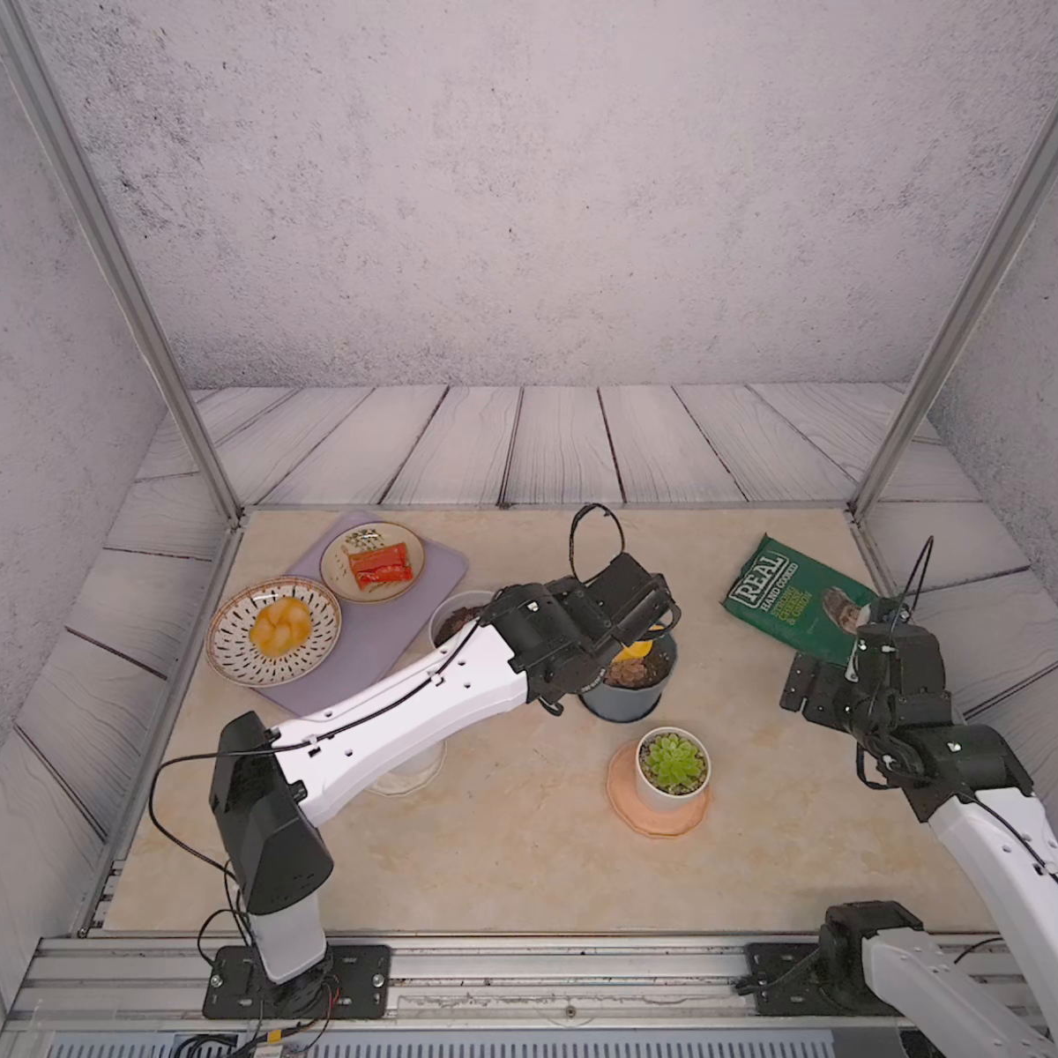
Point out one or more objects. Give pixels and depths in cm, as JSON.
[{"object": "white black striped plate", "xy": [234, 653], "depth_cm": 102.0}, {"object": "small white pot green succulent", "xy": [673, 763], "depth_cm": 79.9}, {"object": "yellow dumplings", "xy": [279, 626], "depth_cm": 102.1}, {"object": "green chips bag", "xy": [803, 603], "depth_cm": 105.1}, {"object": "beige plate with leaf pattern", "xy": [340, 580], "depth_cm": 111.7}, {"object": "left frame post", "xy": [211, 462], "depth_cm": 116.4}]
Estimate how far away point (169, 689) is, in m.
1.052
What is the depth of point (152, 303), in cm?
96.6
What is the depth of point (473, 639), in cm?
49.5
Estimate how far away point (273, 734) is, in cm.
45.7
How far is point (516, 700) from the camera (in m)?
0.501
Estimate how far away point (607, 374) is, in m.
1.062
